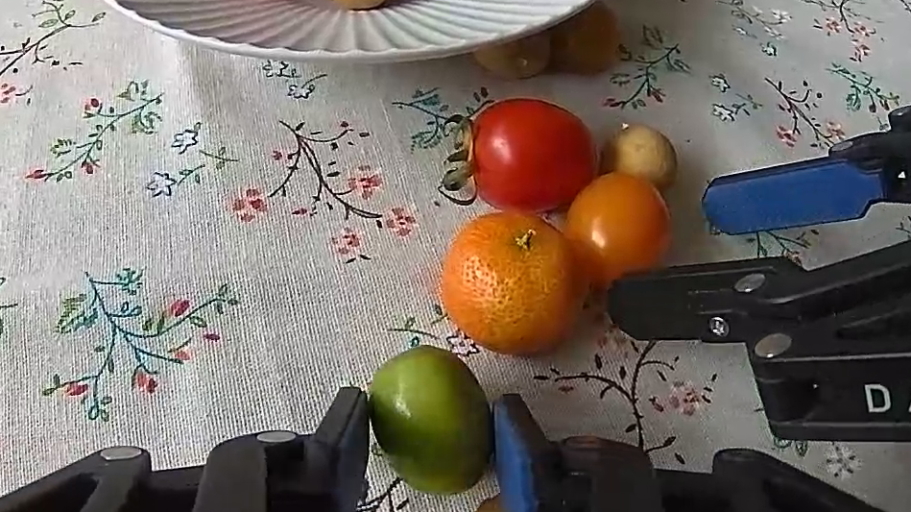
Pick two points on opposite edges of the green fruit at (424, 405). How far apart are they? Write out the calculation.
Actual size ≈ 3.3 cm
Endpoints: (399, 355), (467, 489)
Size in the image = √((467 - 399)² + (489 - 355)²) = 150 px
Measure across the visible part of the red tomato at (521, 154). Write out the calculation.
Actual size ≈ 3.7 cm
Endpoints: (470, 150), (597, 161)
Size in the image = √((597 - 470)² + (161 - 150)²) = 127 px
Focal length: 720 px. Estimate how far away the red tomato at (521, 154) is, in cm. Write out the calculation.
Depth = focal length · actual size / size in the image = 720 · 3.7 / 127 = 21.0 cm
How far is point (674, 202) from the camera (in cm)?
22.3
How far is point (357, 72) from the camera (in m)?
0.244
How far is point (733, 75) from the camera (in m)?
0.265
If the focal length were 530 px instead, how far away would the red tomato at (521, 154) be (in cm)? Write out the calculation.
Depth = focal length · actual size / size in the image = 530 · 3.7 / 127 = 15.4 cm
